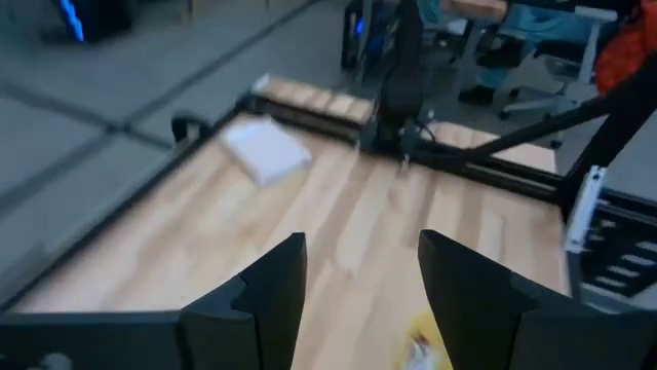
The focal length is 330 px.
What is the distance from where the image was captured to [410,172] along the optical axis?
0.698 m

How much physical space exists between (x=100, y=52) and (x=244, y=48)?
1.266 metres

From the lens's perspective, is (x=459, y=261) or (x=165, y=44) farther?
(x=165, y=44)

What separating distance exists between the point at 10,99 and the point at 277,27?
2.342m

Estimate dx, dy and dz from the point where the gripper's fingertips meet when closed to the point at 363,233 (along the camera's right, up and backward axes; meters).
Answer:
(0.045, -0.060, -0.468)

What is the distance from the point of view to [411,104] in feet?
2.054

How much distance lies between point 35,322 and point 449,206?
0.652 metres

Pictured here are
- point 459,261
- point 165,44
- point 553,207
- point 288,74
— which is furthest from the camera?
point 165,44

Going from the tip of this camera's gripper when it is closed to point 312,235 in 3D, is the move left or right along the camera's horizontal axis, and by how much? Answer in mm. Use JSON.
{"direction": "left", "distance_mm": 43}

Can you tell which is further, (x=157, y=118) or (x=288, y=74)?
(x=288, y=74)

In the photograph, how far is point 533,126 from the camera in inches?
23.30

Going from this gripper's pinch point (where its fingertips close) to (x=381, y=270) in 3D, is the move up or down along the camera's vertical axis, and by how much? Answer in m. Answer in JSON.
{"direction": "down", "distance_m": 0.112}

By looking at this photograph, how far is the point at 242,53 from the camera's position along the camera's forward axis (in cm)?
303.3

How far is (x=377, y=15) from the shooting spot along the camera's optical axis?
80.23 inches

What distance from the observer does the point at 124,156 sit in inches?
78.94

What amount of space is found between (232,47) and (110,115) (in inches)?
51.22

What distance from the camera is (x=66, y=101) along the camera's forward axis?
7.843 ft

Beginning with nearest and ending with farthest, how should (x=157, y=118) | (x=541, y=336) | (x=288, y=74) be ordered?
(x=541, y=336) → (x=157, y=118) → (x=288, y=74)

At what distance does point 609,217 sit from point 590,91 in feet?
6.417

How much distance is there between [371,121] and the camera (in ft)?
2.507

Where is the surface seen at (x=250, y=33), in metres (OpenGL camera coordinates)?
(-0.826, 1.578, -3.379)

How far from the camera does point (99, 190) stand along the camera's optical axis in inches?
70.94

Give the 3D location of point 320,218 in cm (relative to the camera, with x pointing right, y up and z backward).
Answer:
(-2.0, -5.4, -59.6)

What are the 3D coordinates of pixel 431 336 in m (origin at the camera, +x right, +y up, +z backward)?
(0.128, -0.190, -0.423)

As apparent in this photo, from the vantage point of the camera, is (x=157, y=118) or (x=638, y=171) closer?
(x=638, y=171)

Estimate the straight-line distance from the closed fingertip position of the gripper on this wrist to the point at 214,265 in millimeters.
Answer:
463

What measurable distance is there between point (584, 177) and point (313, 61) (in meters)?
2.728
